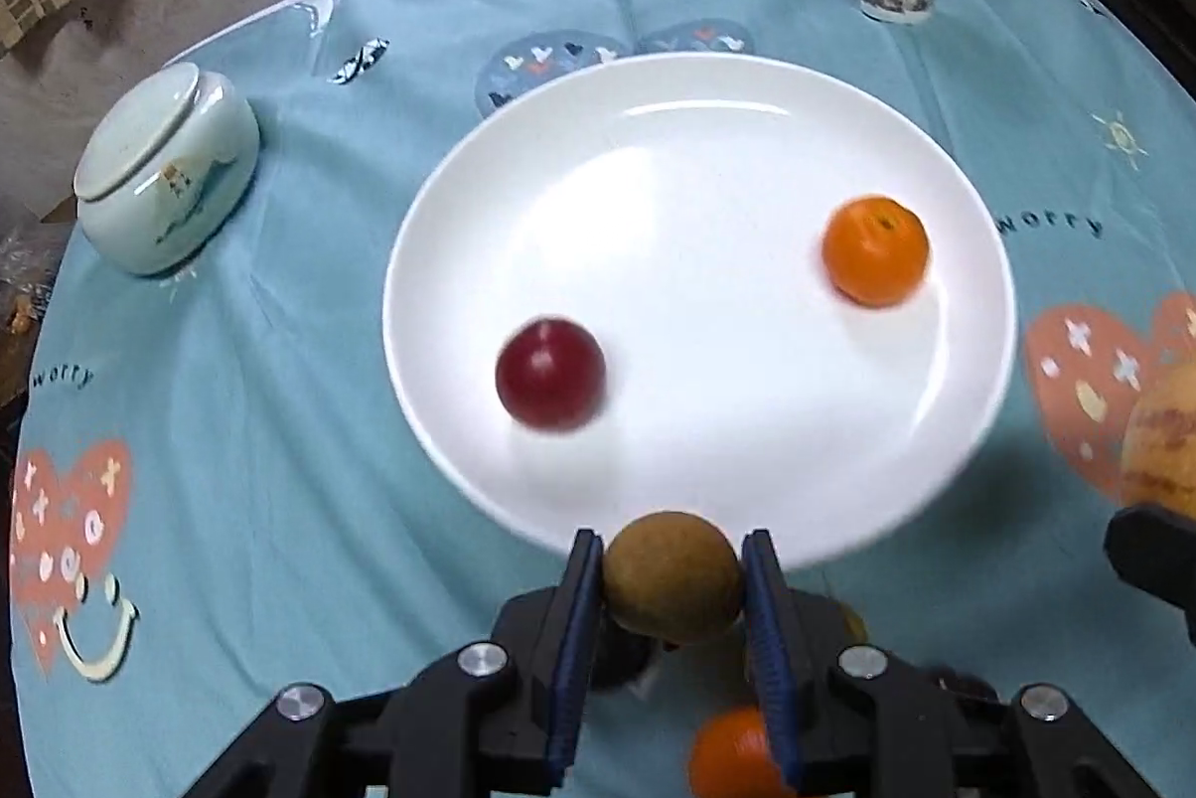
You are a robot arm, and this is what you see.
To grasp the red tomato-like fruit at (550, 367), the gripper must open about 1.5 inches.
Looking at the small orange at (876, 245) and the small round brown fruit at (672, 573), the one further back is the small orange.
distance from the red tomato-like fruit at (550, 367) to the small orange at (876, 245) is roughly 5.1 inches
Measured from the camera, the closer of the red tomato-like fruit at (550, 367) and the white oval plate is the red tomato-like fruit.
